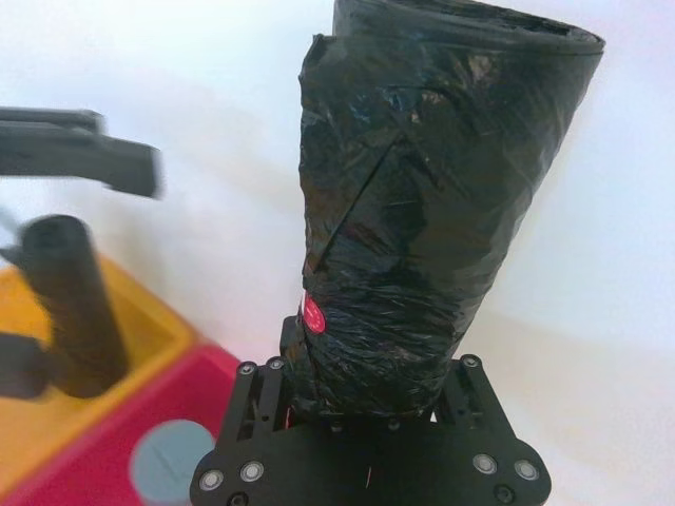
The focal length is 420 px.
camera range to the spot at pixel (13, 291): 14.2 inches
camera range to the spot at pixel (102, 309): 12.1 inches
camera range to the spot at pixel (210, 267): 11.6 inches
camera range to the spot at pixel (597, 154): 4.8 inches
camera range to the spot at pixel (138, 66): 9.1 inches
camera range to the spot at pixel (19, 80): 13.1 inches
